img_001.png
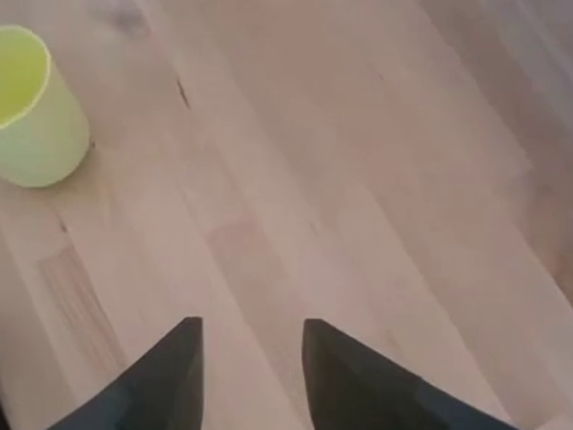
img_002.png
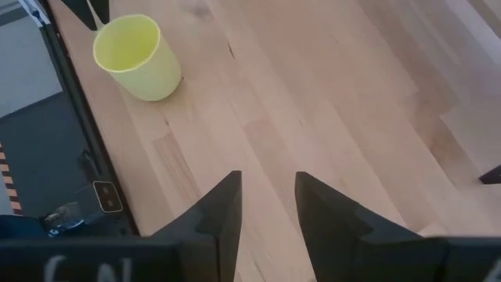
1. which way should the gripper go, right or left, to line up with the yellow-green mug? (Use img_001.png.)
left
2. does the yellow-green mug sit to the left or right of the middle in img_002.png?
left
